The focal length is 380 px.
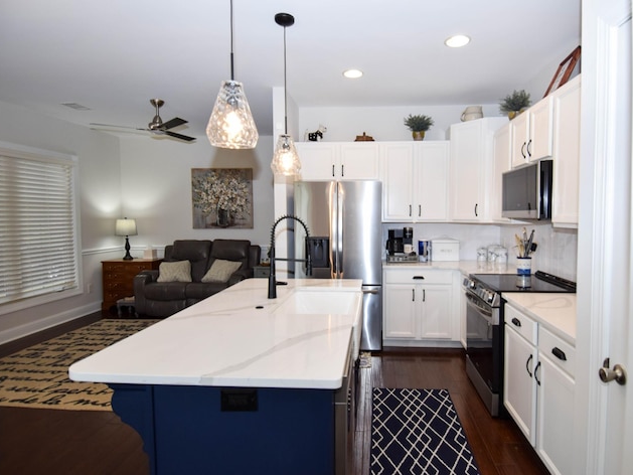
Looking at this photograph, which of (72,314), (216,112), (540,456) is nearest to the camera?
(216,112)

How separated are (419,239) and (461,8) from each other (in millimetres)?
2669

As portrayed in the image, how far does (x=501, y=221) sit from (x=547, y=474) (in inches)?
80.9

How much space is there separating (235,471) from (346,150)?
11.3 ft

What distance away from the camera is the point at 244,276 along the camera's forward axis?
17.3ft

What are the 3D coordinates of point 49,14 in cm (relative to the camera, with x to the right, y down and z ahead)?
(-166, -139, 238)

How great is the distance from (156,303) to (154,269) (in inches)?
29.2

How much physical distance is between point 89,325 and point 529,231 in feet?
17.1

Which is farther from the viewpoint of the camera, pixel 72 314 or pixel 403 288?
pixel 72 314

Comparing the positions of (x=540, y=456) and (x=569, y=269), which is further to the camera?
(x=569, y=269)

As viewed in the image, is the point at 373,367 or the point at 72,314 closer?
the point at 373,367

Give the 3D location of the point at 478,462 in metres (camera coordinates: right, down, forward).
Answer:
(0.93, 1.29, 2.20)

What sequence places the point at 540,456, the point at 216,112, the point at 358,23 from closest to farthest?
the point at 216,112
the point at 540,456
the point at 358,23

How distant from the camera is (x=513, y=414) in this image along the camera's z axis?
242 centimetres

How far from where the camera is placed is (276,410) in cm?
128

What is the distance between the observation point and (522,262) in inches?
122

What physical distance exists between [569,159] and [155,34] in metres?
2.78

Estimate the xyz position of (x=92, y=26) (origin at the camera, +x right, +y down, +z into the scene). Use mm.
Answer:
(-1484, -1395, 2531)

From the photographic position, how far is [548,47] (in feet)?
9.52

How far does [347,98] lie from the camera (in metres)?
4.13

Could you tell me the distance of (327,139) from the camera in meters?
4.55

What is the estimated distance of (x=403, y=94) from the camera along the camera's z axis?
3992 mm

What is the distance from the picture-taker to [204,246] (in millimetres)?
5798
